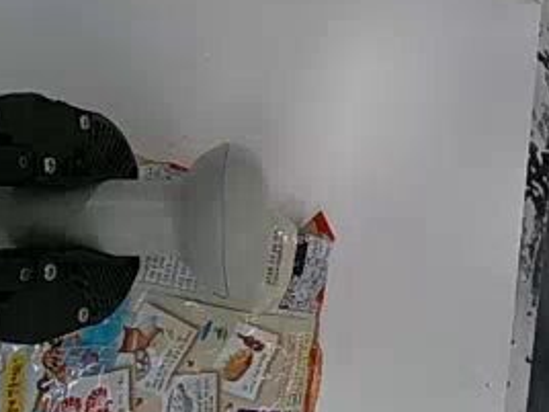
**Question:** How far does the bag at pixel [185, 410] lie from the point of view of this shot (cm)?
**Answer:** approx. 23.4 centimeters

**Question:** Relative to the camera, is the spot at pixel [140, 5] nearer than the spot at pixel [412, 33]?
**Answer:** yes

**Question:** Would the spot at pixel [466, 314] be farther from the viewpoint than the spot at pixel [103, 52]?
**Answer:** yes

